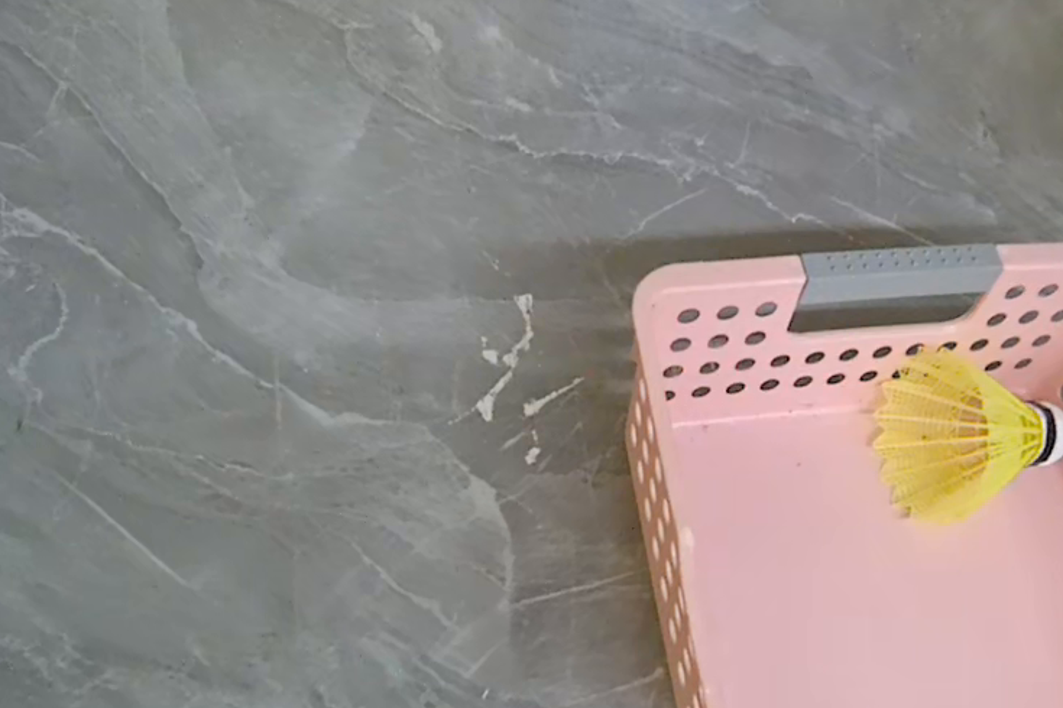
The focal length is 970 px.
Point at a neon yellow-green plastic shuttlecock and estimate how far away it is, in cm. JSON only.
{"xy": [961, 432], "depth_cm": 38.3}
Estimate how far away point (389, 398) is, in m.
0.385
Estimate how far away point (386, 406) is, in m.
0.383
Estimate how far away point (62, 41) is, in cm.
42.7
